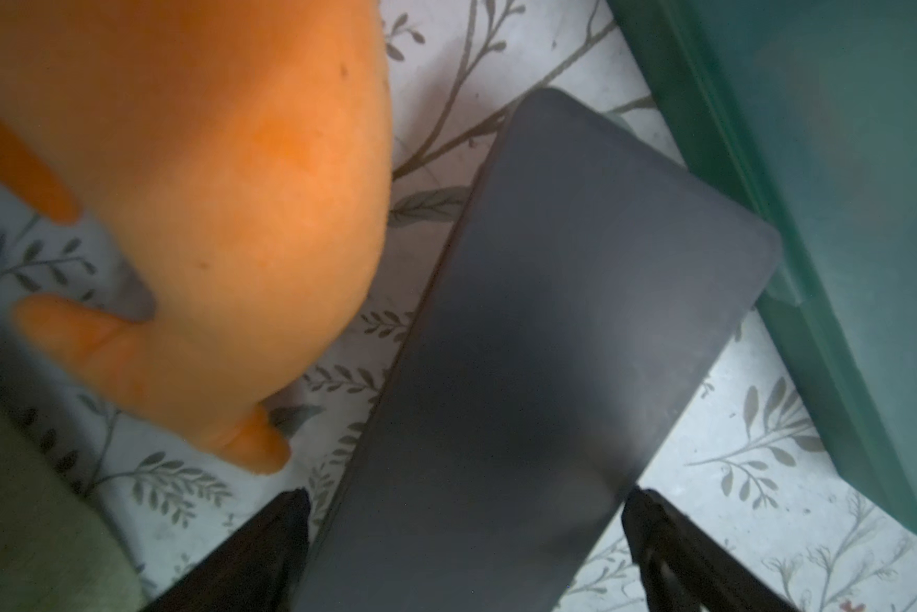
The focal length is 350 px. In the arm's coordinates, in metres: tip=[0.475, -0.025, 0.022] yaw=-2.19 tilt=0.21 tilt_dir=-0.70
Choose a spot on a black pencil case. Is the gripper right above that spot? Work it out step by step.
Black pencil case: pixel (543, 326)
Spot straight below the gripper: (477, 509)
Offset right in the image ≈ 0.015 m
Offset up in the image ≈ 0.050 m
Image right, in the arm's axes = (cos(yaw), sin(yaw)) = (cos(-2.19), sin(-2.19)) = (-0.580, -0.814)
Image up, in the arm's axes = (-sin(yaw), cos(yaw)) = (0.814, -0.580)
Move = offset right × image right + offset up × image up = 0.015 × (-0.580, -0.814) + 0.050 × (0.814, -0.580) = (0.032, -0.041) m
New position = tip + move = (0.475, -0.025) + (0.032, -0.041) = (0.507, -0.066) m
Length of the move = √(0.032² + (-0.041)²) = 0.052 m
Lined up (within 0.02 m)? 0.052 ≥ 0.02, so no
